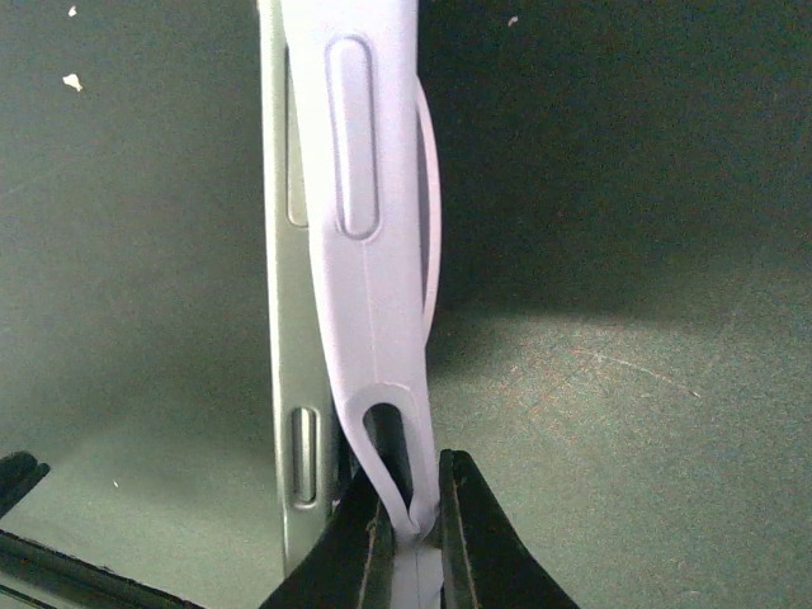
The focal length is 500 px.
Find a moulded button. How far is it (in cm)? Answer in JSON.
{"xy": [350, 57], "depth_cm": 5.3}
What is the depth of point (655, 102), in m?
0.094
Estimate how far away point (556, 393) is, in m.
0.126
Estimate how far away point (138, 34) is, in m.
0.126
